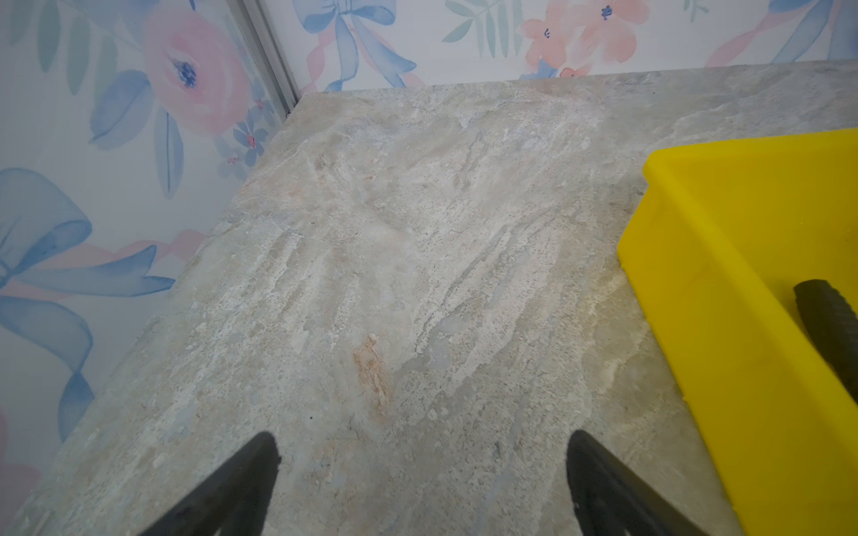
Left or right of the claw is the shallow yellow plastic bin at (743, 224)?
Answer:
right
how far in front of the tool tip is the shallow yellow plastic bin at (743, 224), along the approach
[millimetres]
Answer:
139
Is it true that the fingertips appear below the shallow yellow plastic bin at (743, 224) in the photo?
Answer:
yes
